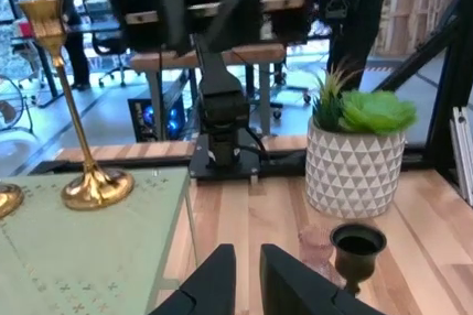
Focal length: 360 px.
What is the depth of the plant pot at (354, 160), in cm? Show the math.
Real span ≈ 12.4 cm
Edge pixels: (307, 165), (398, 178)
Span in the image = √((398 − 307)² + (178 − 165)²) = 92 px
Distance from the camera = focal length × real span ÷ span in the image = 360 × 12.4 ÷ 92 = 48.5 cm
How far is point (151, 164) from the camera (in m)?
0.719
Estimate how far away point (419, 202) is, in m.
0.538
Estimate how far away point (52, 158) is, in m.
0.793
